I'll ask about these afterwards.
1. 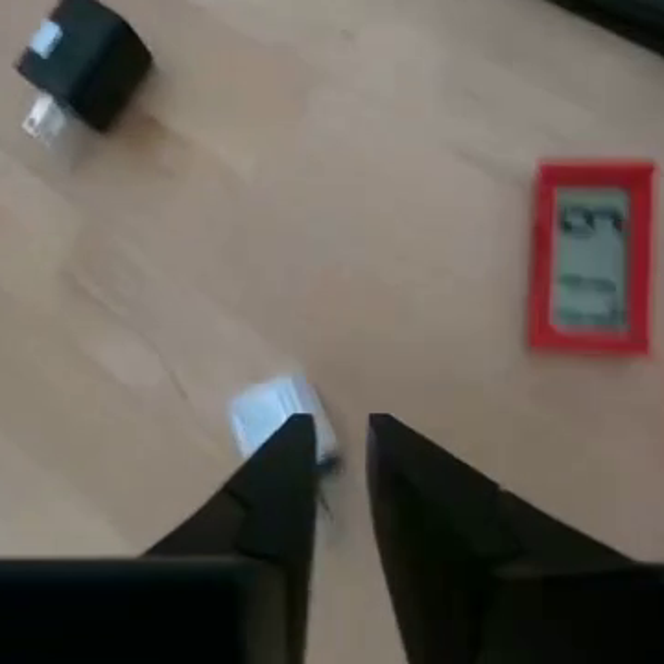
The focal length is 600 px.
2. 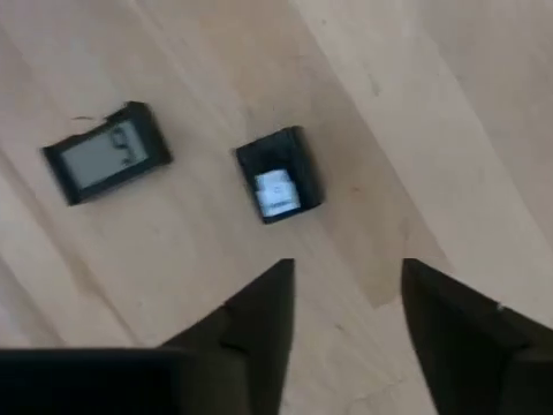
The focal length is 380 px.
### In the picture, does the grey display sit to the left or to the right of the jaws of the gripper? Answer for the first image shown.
right

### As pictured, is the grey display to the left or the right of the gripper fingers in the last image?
left

